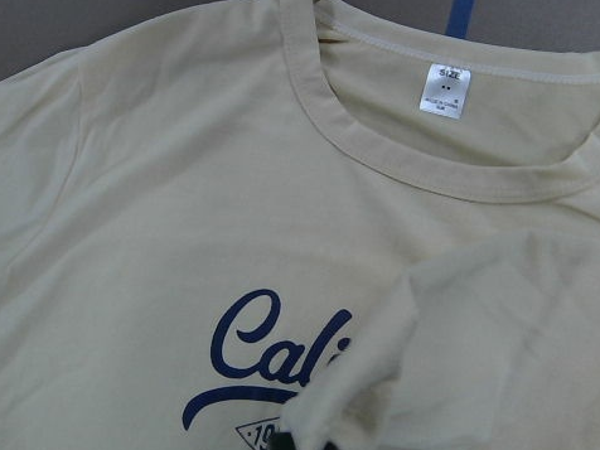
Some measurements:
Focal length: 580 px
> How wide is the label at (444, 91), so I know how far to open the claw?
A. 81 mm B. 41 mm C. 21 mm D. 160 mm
C.
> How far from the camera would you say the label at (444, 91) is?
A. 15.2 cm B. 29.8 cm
B.
